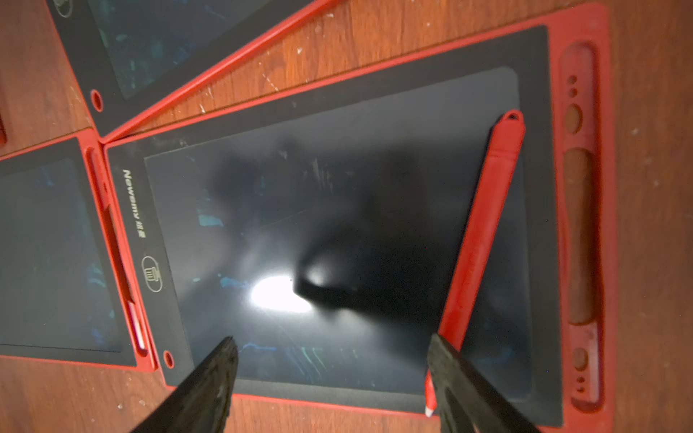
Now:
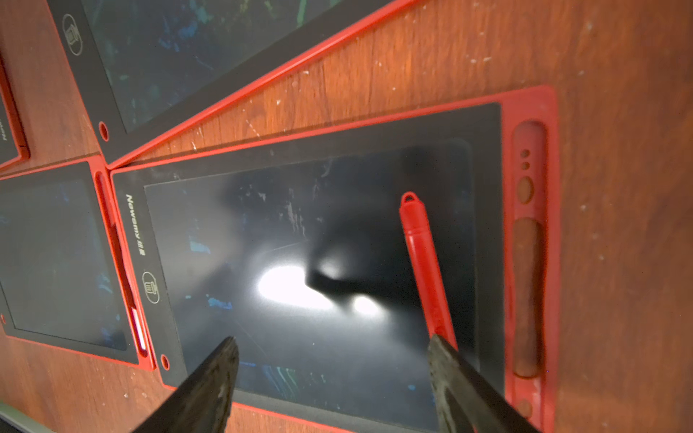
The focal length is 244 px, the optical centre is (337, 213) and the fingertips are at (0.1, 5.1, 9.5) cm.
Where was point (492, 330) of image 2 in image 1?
[545, 277]
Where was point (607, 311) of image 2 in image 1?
[664, 239]
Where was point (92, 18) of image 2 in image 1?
out of view
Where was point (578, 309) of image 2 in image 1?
[634, 242]
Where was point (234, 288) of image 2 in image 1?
[251, 263]
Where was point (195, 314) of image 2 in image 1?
[204, 299]
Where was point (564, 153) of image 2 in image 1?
[614, 74]
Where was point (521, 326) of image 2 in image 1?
[574, 268]
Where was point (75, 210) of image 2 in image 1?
[61, 195]
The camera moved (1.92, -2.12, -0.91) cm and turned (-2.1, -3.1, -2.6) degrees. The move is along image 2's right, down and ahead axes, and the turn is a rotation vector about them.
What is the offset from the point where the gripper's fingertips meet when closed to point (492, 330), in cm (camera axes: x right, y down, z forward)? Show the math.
Same point in image 1: (545, 277)
Lens distortion: small
Corrected for the turn = (545, 277) rotated by (2.1, 3.1, 2.6) degrees = (564, 280)
Disparity in x = 564 - 492 = 72 px
Pixels from centre = 564 - 337 = 227 px
Depth = (focal length * move right - pixels from centre * move ahead) / disparity = (244 * 1.92 - 227 * (-0.91)) / 72 = (468.48 - (-206.57)) / 72 = 675.05 / 72 = 9.4 cm
Right of the camera: about 6.0 cm
Down from the camera: about 4.2 cm
Offset = (right, down, depth) - fingertips = (6.0, 4.2, 9.4) - (0.1, 5.1, 9.5) = (5.9, -0.9, -0.1) cm
Between the fingers? no
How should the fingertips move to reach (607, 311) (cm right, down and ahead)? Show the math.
Same point in image 1: (664, 239)
Lens distortion: small
Corrected for the turn = (664, 239) rotated by (2.1, 3.1, 2.6) degrees = (701, 248)
Disparity in x = 701 - 607 = 94 px
Pixels from centre = 701 - 337 = 364 px
Depth = (focal length * move right - pixels from centre * move ahead) / disparity = (244 * 1.92 - 364 * (-0.91)) / 94 = (468.48 - (-331.24)) / 94 = 799.72 / 94 = 8.5 cm
Right of the camera: about 9.5 cm
Down from the camera: about 3.2 cm
Offset = (right, down, depth) - fingertips = (9.5, 3.2, 8.5) - (0.1, 5.1, 9.5) = (9.4, -1.9, -1.0) cm
Between the fingers? no
